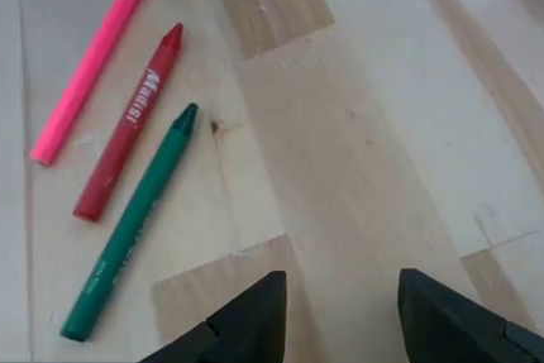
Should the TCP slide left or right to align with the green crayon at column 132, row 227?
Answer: left
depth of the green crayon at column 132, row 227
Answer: around 133mm
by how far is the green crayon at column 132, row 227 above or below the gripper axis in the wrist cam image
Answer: 7mm up
